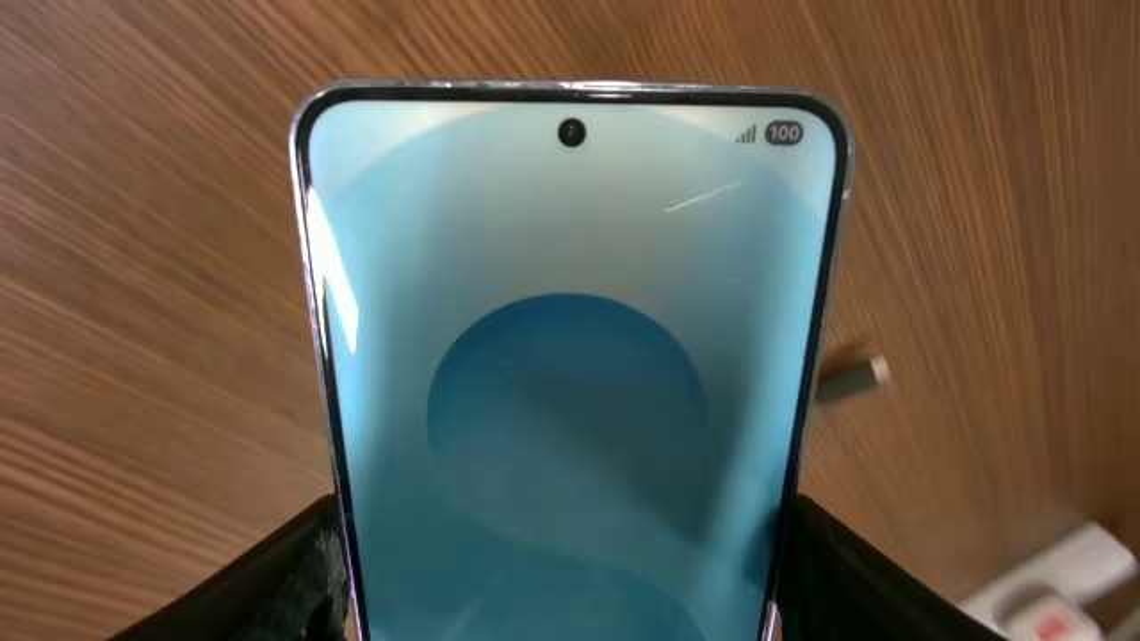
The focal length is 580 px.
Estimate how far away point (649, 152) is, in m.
0.071
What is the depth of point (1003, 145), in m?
0.195
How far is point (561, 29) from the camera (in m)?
0.137
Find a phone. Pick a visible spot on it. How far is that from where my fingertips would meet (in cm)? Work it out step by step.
Where the fingertips would meet: pixel (565, 526), depth: about 9.5 cm
Phone: pixel (567, 232), depth: about 7.4 cm
Forward = object depth - fingertip depth = 7.4 - 9.5 = -2.1 cm
Right of the fingertips: about 0.0 cm
Down from the fingertips: about -4.5 cm
Distance = sqrt(forward^2 + right^2 + down^2) = sqrt((-2.1)^2 + 0.0^2 + (-4.5)^2) = 5.0 cm
